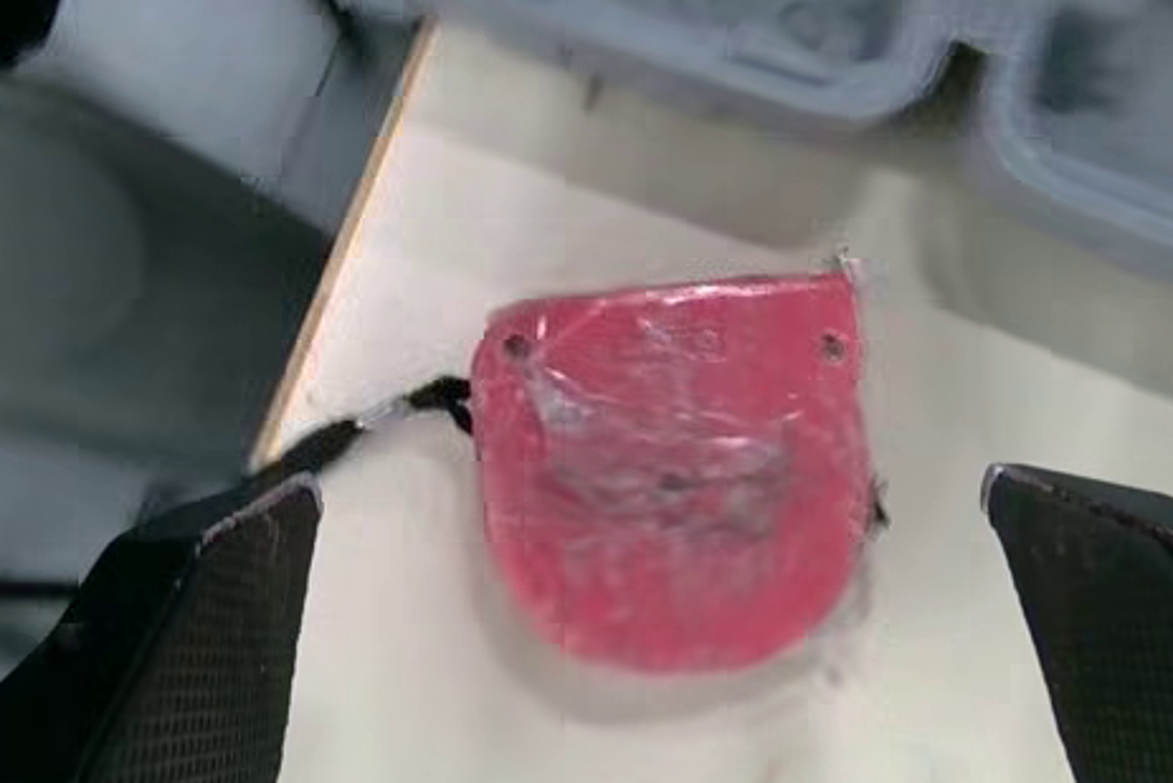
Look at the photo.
Q1. From this photo, how wide is the tape measure seen at (672, 462) in cm? Just the number.
A1. 5.6

Q2. What depth does the camera see the tape measure seen at (672, 462) at in cm? Just the number.
A2. 14.1

